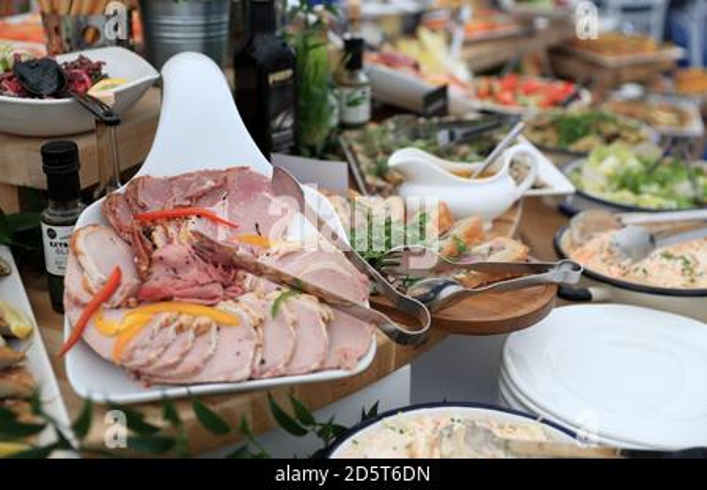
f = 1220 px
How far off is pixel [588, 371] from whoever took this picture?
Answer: 49.3 inches.
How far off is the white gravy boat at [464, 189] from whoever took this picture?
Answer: 57.7 inches.
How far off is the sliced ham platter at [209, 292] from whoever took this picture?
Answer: 44.0 inches.
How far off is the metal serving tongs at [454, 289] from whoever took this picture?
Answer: 48.2 inches.
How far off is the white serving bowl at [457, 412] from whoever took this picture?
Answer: 44.0 inches.
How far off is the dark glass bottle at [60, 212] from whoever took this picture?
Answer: 46.9 inches.
